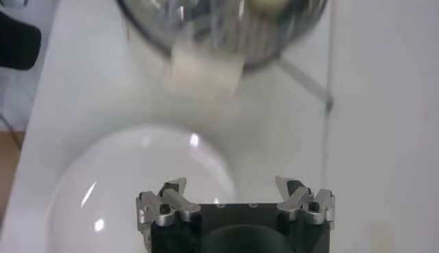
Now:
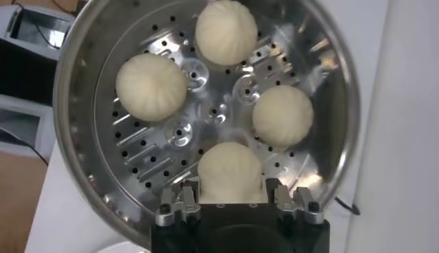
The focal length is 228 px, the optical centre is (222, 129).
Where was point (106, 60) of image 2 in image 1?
out of view
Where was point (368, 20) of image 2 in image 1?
out of view
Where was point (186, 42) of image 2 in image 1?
out of view
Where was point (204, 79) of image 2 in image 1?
out of view
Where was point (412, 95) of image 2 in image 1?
[360, 19]
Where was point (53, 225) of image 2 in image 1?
[53, 123]
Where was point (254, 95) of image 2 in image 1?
out of view
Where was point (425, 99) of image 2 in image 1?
[370, 23]
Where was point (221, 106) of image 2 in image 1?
out of view
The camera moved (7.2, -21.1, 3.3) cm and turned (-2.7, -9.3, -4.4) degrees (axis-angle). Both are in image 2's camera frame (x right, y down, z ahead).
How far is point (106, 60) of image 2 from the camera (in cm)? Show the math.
Same point in image 1: out of view, so can't triangulate
Estimated depth ≈ 26.2 cm
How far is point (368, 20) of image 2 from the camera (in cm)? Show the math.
Same point in image 1: out of view, so can't triangulate
Estimated depth ≈ 48.6 cm
